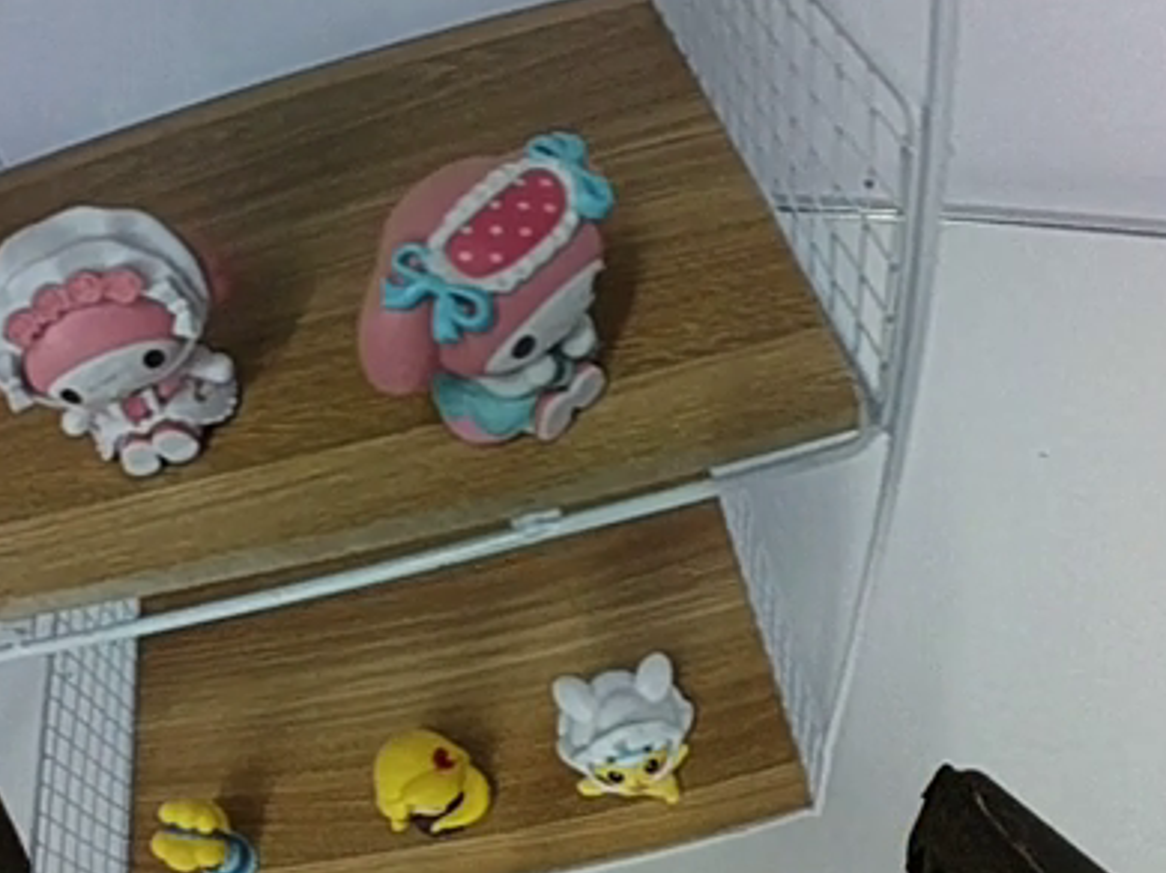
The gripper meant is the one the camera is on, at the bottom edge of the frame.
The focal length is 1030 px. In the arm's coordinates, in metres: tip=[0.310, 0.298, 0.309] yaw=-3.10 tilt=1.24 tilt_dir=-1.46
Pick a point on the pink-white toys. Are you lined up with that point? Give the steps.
Pink-white toys: at (106, 348)
Going straight down, the gripper lands: below the image
Gap right in the image ≈ -0.077 m
Gap up in the image ≈ 0.109 m
Image right, in the arm's axes = (cos(yaw), sin(yaw)) = (cos(-3.10), sin(-3.10)) = (-0.999, -0.042)
Image up, in the arm's axes = (-sin(yaw), cos(yaw)) = (0.042, -0.999)
Move = gap right * image right + gap up * image up = -0.077 * (-0.999, -0.042) + 0.109 * (0.042, -0.999) = (0.082, -0.106) m
Target = tip + move = (0.310, 0.298) + (0.082, -0.106) = (0.392, 0.192) m
Length of the move = sqrt(0.082^2 + (-0.106)^2) = 0.134 m
Lined up (within 0.02 m)? 0.134 >= 0.02, so no
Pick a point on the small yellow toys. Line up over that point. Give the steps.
Small yellow toys: at (423, 775)
Going straight down, the gripper lands: below the image
Gap right in the image ≈ -0.072 m
Gap up in the image ≈ 0.103 m
Image right, in the arm's axes = (cos(yaw), sin(yaw)) = (cos(-3.10), sin(-3.10)) = (-0.999, -0.042)
Image up, in the arm's axes = (-sin(yaw), cos(yaw)) = (0.042, -0.999)
Move = gap right * image right + gap up * image up = -0.072 * (-0.999, -0.042) + 0.103 * (0.042, -0.999) = (0.076, -0.100) m
Target = tip + move = (0.310, 0.298) + (0.076, -0.100) = (0.386, 0.198) m
Length of the move = sqrt(0.076^2 + (-0.100)^2) = 0.126 m
Already lined up (within 0.02 m)? 0.126 >= 0.02, so no
